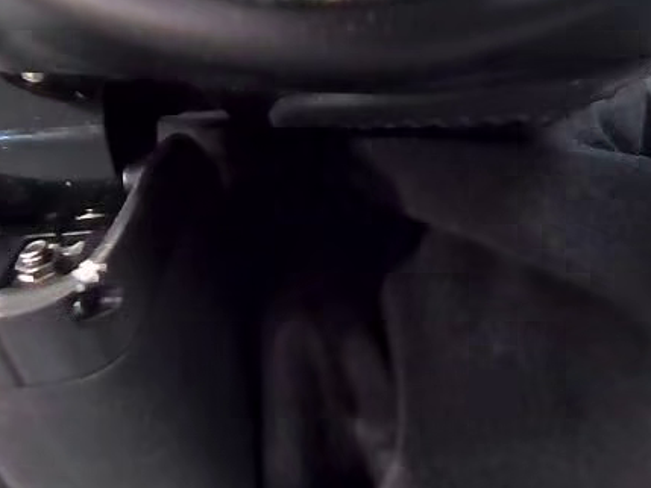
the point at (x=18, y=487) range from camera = 67 millimetres
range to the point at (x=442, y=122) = 72 millimetres
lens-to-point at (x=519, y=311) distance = 85 millimetres
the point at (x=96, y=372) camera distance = 54 millimetres
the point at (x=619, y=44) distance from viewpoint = 56 millimetres
